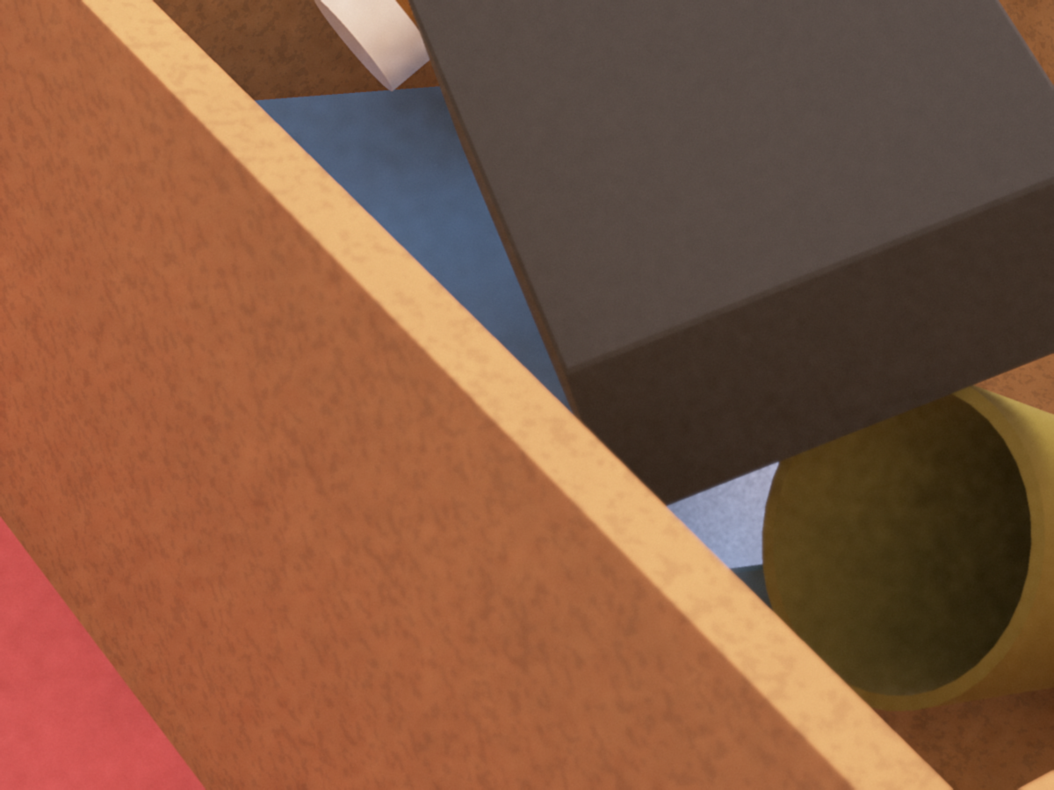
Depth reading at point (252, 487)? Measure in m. 0.472
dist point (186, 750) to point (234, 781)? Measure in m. 0.023
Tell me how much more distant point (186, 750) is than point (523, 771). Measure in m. 0.132
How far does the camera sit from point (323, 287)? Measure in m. 0.421
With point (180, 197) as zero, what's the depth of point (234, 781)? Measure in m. 0.073
